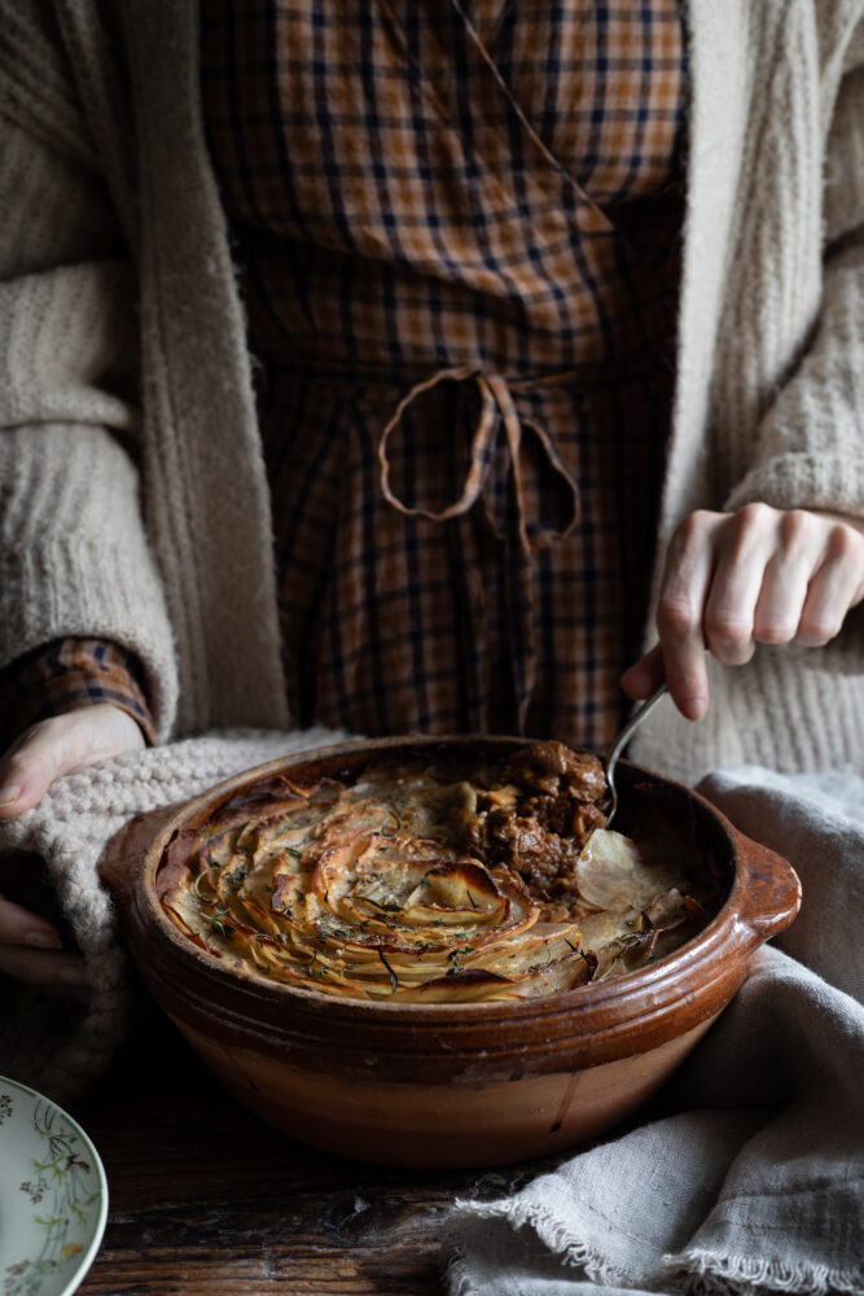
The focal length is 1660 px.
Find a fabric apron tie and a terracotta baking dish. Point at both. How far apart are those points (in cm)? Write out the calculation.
Fabric apron tie: pixel (485, 451), depth ≈ 99.9 cm
Terracotta baking dish: pixel (443, 1043), depth ≈ 62.7 cm
Gap across the image ≈ 26.9 cm
Depth gap = 99.9 - 62.7 = 37.2 cm
Straight-line distance = sqrt(gap across the image^2 + depth gap^2) = sqrt(26.9^2 + 37.2^2) = 45.9 cm
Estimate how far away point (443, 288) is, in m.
0.971
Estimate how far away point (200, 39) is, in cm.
93.7
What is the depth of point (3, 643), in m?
0.918
